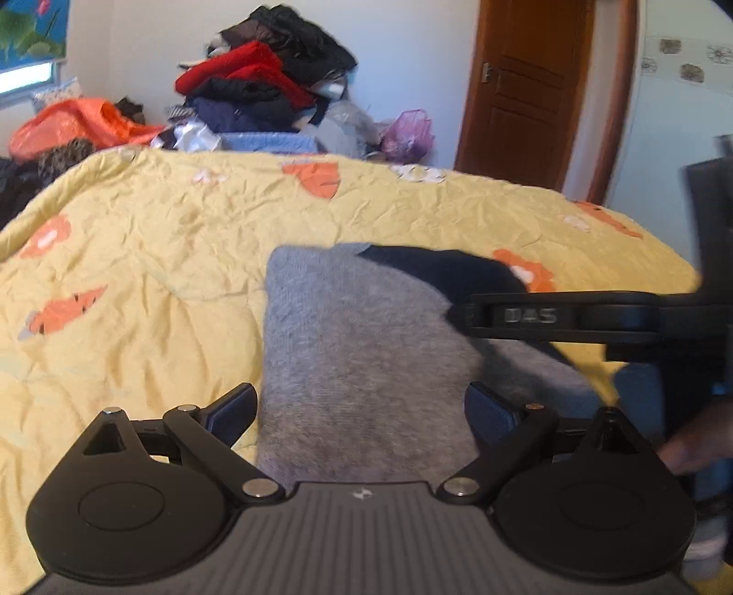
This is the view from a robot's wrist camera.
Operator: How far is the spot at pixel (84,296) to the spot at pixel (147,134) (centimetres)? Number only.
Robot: 67.2
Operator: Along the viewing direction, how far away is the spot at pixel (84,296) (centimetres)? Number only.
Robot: 22.2
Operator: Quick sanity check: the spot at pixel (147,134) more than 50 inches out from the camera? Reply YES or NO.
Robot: NO
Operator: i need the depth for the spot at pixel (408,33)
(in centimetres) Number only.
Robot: 167.4
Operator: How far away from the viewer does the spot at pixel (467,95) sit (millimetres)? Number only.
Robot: 1917
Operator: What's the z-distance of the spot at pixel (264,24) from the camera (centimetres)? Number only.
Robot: 126.4
